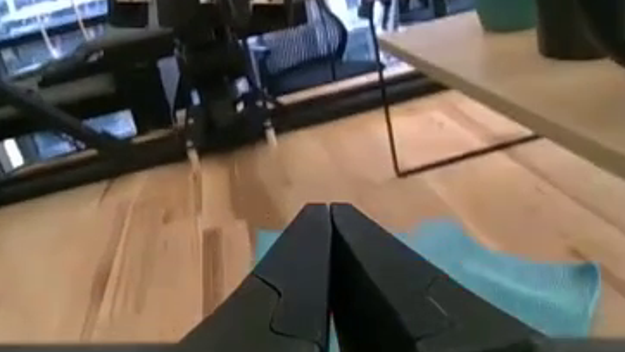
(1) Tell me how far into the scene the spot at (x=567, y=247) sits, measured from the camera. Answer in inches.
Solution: 16.7
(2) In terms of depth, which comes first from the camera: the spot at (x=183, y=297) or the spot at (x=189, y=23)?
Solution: spot at (x=183, y=297)
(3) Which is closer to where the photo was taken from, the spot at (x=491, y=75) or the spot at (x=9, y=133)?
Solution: spot at (x=491, y=75)
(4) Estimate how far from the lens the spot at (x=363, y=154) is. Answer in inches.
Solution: 26.0
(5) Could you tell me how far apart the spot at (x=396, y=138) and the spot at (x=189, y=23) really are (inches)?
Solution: 10.9
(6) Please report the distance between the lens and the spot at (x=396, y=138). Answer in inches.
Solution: 26.7
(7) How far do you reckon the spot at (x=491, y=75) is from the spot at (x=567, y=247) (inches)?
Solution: 6.2
